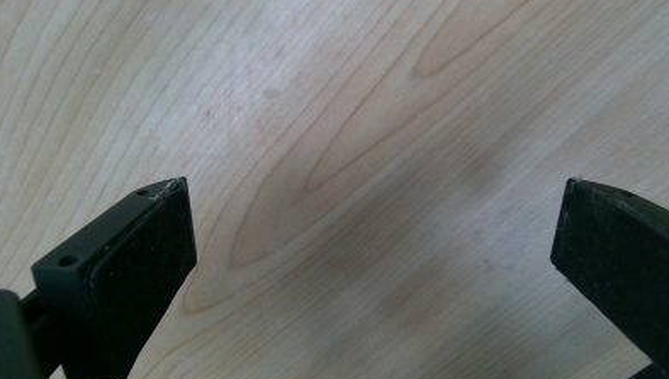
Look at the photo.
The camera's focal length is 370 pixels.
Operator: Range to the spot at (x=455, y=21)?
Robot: The camera is 4.2 inches from the spot at (x=455, y=21).
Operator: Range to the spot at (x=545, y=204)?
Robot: The camera is 4.7 inches from the spot at (x=545, y=204).
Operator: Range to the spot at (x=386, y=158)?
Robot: The camera is 4.7 inches from the spot at (x=386, y=158).
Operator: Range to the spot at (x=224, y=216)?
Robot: The camera is 5.1 inches from the spot at (x=224, y=216).
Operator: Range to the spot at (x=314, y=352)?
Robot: The camera is 5.5 inches from the spot at (x=314, y=352).
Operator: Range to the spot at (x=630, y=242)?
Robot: The camera is 2.8 inches from the spot at (x=630, y=242).
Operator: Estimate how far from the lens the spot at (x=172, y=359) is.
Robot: Estimated at 5.7 inches.
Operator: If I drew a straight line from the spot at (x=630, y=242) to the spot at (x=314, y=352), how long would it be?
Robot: Approximately 4.2 inches.
